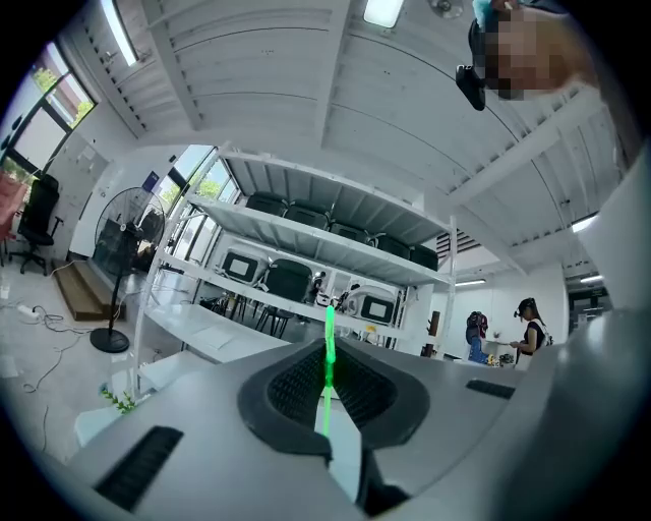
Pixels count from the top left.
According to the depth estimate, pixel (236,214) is 0.8 m from the camera.
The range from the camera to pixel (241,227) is 1.2 m.
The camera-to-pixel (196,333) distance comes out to 0.7 m.
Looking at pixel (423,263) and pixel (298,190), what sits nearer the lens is pixel (423,263).
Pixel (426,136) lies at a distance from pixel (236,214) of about 2.0 m.
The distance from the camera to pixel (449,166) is 1.4 m.
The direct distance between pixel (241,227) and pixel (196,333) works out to 0.9 m.
